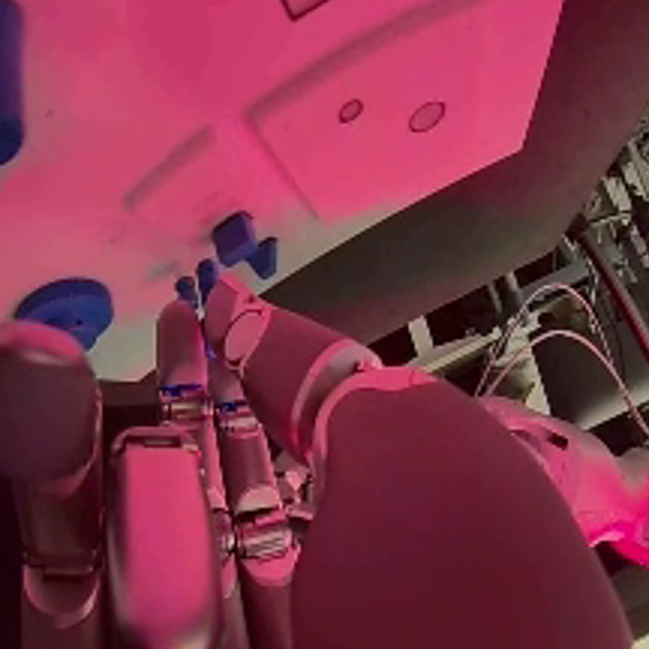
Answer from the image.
How far does the spot at (479, 265) lie from the point of view of this shot in m? Digits only. -> 0.567
Tell me how far it is between the spot at (181, 280) and the spot at (253, 256). Use m. Digits only. -> 0.047
What's the depth of the spot at (548, 52) in this frame in m? Digits only. -> 0.207
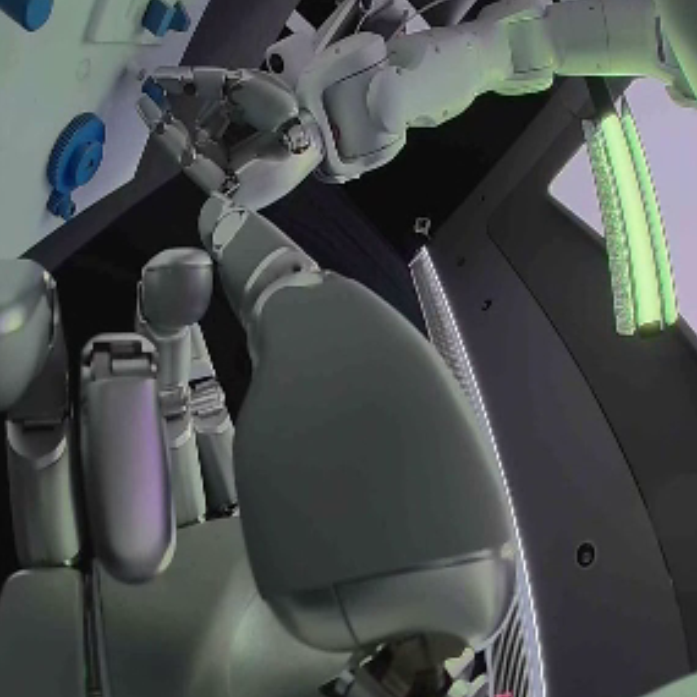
How far does the spot at (509, 326) lie from the point of view of this shot in m? Digits only. -> 1.950
Tell me how far it is between the spot at (434, 182) and the spot at (47, 128). Use m. Digits only. -> 2.963
What's the depth of the spot at (47, 128) in this frame in m? Digits only. -> 0.146
